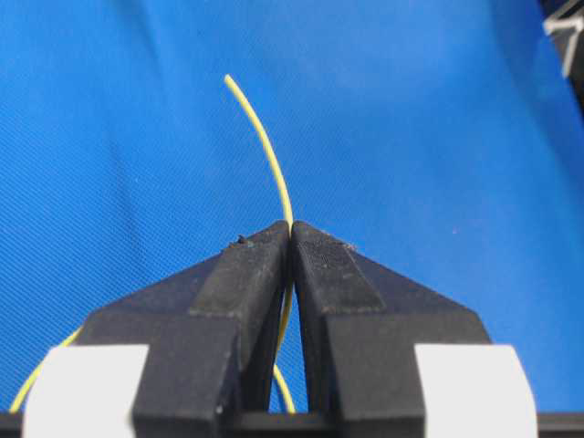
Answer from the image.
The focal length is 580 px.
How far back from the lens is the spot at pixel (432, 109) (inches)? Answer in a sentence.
That's 10.0 inches.

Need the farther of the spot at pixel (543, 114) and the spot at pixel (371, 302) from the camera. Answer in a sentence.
The spot at pixel (543, 114) is deeper.

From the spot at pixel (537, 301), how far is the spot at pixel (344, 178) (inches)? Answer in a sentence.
That's roughly 3.8 inches.

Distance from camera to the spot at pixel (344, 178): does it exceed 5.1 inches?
yes

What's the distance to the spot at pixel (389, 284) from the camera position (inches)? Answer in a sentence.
I'd say 4.2 inches.

